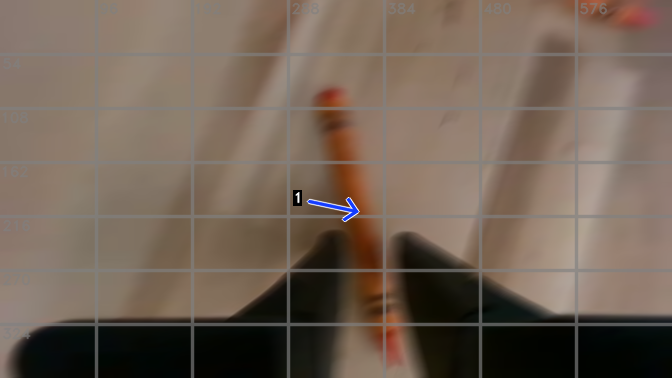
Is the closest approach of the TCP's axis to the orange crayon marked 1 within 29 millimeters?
yes
